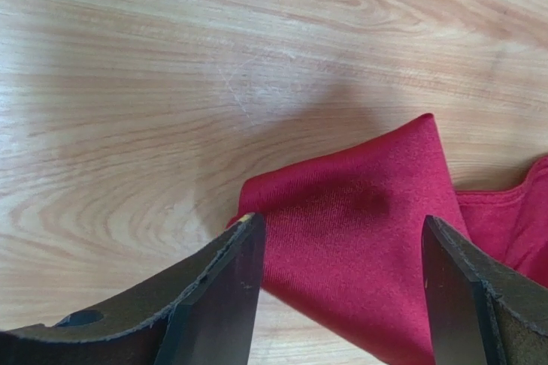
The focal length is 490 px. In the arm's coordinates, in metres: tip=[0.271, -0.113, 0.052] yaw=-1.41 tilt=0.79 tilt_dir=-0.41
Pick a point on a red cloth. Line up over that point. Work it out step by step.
Red cloth: at (346, 201)
Where the gripper would land: (308, 205)
Error right in the image ≈ 0.015 m
Error up in the image ≈ 0.000 m
Image right, in the arm's axes = (cos(yaw), sin(yaw)) = (cos(-1.41), sin(-1.41)) = (0.160, -0.987)
Image up, in the arm's axes = (-sin(yaw), cos(yaw)) = (0.987, 0.160)
Move = error right * image right + error up * image up = 0.015 * (0.160, -0.987) + 0.000 * (0.987, 0.160) = (0.002, -0.015) m
Target = tip + move = (0.271, -0.113) + (0.002, -0.015) = (0.273, -0.128) m
Distance to move = sqrt(0.002^2 + (-0.015)^2) = 0.015 m
Lined up already (within 0.02 m)? 0.015 < 0.02, so yes
